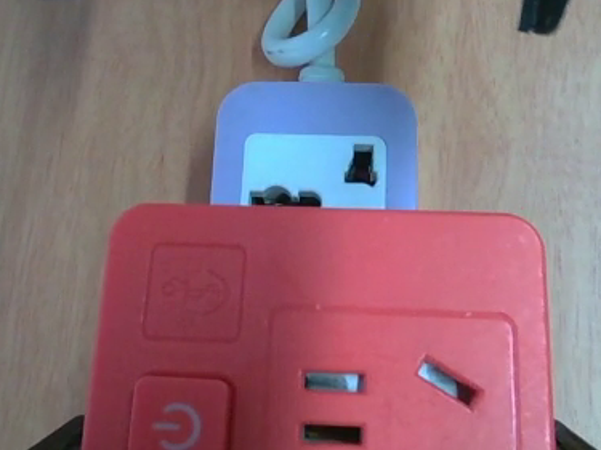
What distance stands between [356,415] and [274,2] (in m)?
0.153

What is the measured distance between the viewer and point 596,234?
0.169m

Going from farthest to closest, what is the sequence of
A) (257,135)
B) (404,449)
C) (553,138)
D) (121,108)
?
(121,108), (553,138), (257,135), (404,449)

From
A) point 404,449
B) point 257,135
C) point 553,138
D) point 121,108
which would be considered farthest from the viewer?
point 121,108

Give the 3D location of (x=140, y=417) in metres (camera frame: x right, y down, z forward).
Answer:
(-0.020, 0.024, 0.078)

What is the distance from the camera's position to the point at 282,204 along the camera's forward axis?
0.149 m

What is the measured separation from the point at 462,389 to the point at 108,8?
177mm

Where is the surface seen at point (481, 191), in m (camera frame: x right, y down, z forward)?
(0.051, -0.009, 0.176)

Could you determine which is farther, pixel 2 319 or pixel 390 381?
pixel 2 319

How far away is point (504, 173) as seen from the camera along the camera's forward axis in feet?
0.577

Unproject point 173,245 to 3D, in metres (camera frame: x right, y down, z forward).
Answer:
(-0.017, 0.003, 0.085)

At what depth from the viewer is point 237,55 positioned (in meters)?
0.195

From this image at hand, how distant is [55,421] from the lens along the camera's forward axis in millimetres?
179

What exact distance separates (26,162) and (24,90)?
0.025m

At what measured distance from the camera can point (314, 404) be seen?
77 mm

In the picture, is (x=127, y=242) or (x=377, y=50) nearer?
(x=127, y=242)

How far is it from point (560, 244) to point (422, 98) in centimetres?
5.7

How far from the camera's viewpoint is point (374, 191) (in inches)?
5.80

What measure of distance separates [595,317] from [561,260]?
0.057ft

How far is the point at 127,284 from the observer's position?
0.275 feet

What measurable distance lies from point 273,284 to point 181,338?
14 millimetres

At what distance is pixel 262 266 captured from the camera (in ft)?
0.271

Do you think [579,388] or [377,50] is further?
[377,50]
